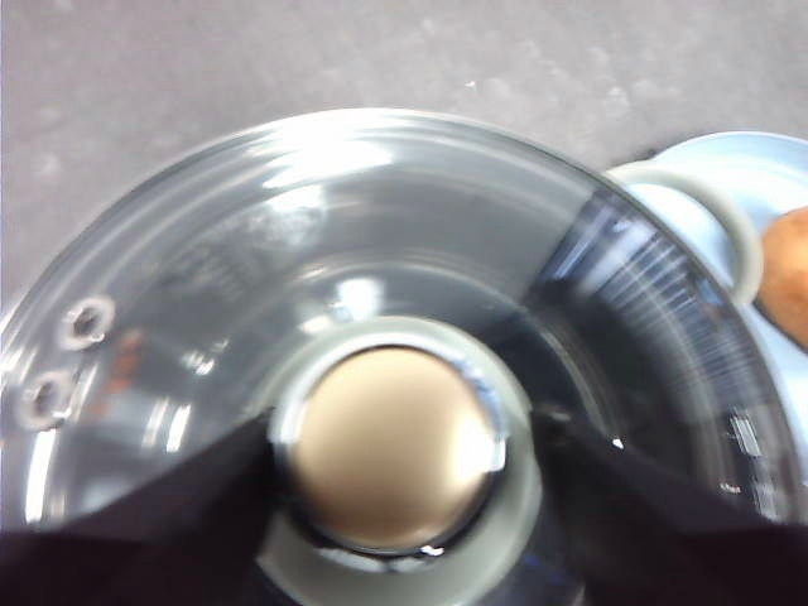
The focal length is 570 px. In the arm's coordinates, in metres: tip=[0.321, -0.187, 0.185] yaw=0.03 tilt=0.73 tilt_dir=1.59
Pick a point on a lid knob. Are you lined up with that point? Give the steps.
Lid knob: pixel (394, 445)
Going straight down, the gripper lands at: (412, 419)
Offset right in the image ≈ -0.004 m
Offset up in the image ≈ -0.008 m
Image right, in the arm's axes = (cos(yaw), sin(yaw)) = (cos(0.03), sin(0.03)) = (1.000, 0.030)
Image up, in the arm's axes = (-sin(yaw), cos(yaw)) = (-0.030, 1.000)
Move = offset right × image right + offset up × image up = -0.004 × (1.000, 0.030) + (-0.008) × (-0.030, 1.000) = (-0.004, -0.008) m
Goal = tip + move = (0.321, -0.187) + (-0.004, -0.008) = (0.317, -0.195) m
Distance to move = √((-0.004)² + (-0.008)²) = 0.009 m
Lined up (within 0.02 m)? 0.009 < 0.02, so yes
